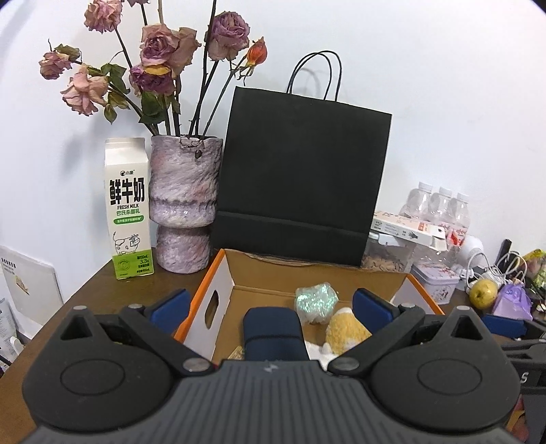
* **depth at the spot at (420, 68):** 0.409 metres.
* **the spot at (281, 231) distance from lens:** 0.412 metres.
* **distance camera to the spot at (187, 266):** 0.438 metres.
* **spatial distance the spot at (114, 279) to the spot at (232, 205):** 0.250 metres.
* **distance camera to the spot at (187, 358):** 0.062 metres.
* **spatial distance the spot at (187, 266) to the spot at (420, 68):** 0.641 metres.
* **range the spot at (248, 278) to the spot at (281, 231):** 0.095 metres.
